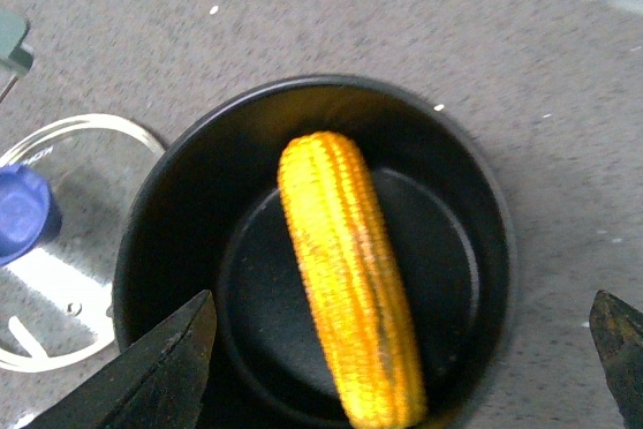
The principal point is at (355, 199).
Tell me the x, y, z offset in millimeters from the gripper's fingertips to the lid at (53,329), along camera axes x right, y down, z forward.
[-200, 60, 189]
position of the corn wrt camera, x right, y down, z forward, units millimeters?
[-1, 40, 216]
